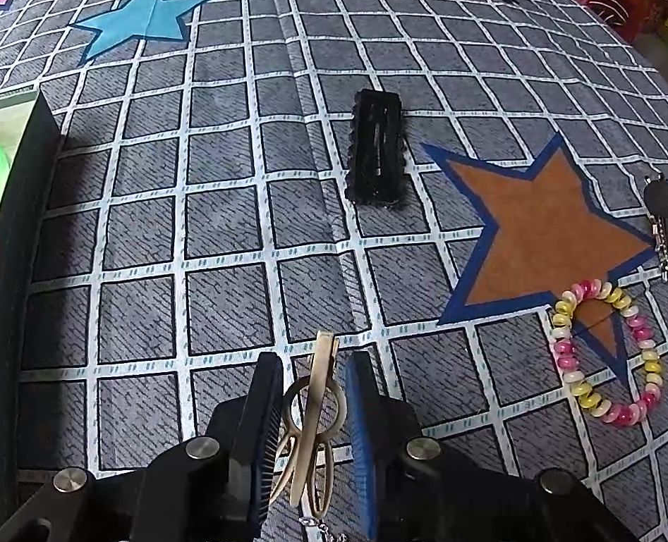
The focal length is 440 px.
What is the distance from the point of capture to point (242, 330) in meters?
0.168

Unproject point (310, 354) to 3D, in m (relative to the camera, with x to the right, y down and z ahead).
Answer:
(-0.009, 0.032, 0.166)

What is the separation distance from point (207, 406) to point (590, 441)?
0.523 feet

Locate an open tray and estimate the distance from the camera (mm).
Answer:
[15, 223], 158 mm

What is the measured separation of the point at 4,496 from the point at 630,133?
42.9 cm

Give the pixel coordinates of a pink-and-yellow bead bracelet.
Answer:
(607, 354)

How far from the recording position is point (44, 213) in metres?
0.186

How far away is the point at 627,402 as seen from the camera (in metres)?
0.164

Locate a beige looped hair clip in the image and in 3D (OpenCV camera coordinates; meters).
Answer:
(311, 428), at (-0.006, 0.046, 0.120)

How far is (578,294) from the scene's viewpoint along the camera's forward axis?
18.2cm

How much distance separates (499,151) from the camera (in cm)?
23.4

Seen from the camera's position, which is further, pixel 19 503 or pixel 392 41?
pixel 392 41

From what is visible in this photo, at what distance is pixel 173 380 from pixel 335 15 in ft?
0.941

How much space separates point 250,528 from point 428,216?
16.7cm

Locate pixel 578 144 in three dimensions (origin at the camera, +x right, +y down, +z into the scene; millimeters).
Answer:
(164, -82, 248)

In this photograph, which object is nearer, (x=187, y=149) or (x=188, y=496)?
(x=188, y=496)

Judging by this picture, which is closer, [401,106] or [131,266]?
[131,266]

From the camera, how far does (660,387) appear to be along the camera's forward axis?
0.162 meters

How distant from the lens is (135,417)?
0.478ft

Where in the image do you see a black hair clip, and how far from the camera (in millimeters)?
[378, 156], 215 millimeters

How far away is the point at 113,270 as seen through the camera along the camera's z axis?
175mm
